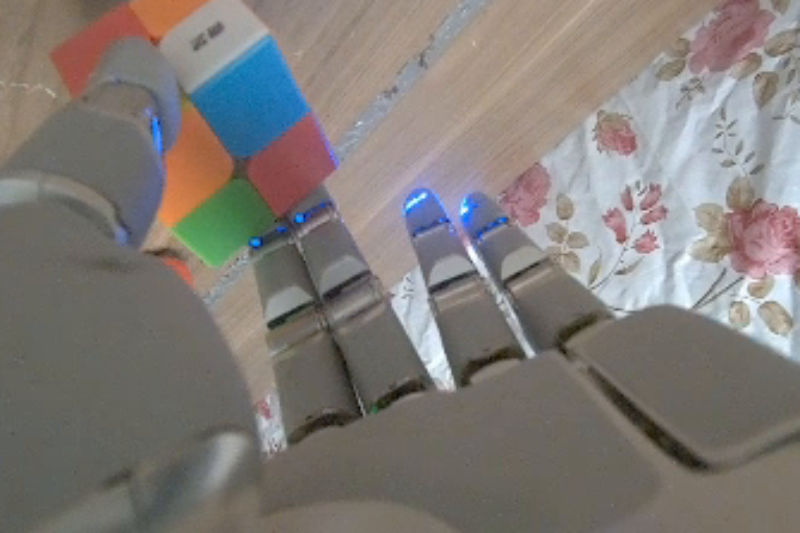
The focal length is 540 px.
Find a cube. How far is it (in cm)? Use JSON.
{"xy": [232, 216], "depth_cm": 15.4}
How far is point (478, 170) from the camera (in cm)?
47.3
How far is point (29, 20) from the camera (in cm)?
17.6
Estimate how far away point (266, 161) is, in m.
0.149
